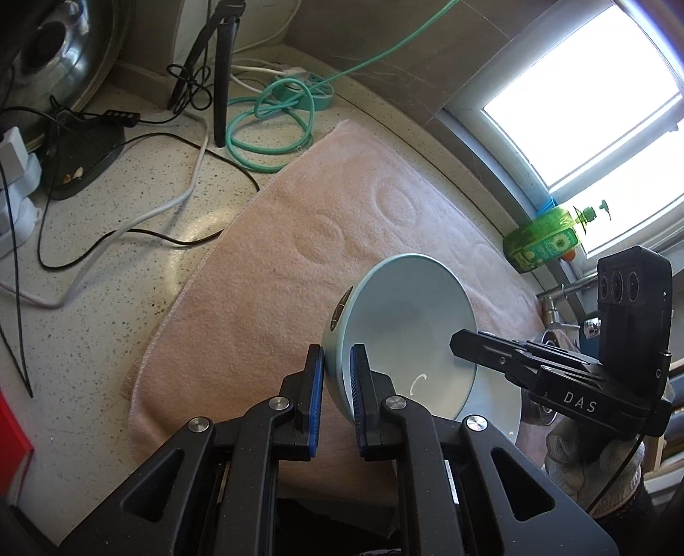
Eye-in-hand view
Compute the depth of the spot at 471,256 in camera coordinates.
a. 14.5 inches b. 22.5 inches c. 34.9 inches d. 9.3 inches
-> a
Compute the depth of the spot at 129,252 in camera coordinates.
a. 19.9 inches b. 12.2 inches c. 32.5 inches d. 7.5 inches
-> d
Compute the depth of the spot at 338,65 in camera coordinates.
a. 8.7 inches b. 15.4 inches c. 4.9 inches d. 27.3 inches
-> b
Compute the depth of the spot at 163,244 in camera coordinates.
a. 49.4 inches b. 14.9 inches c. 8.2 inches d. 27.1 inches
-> c
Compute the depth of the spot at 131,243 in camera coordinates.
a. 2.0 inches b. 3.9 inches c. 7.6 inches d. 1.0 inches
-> c
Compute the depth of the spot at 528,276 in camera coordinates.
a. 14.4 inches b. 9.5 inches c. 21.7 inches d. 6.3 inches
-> c
